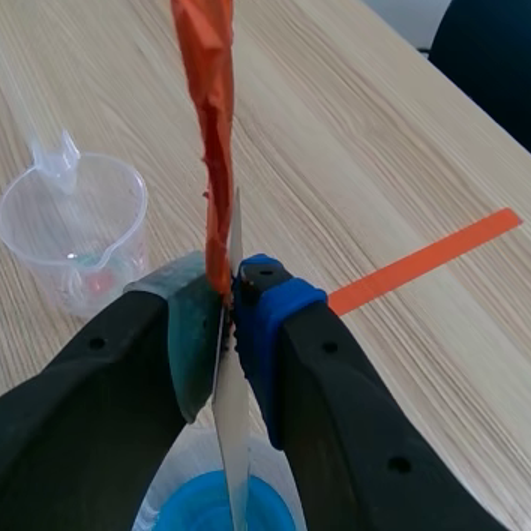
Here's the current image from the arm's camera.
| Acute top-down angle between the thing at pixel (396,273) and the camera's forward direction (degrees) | 61 |
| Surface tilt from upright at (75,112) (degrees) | 90 |
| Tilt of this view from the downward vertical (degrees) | 32 |
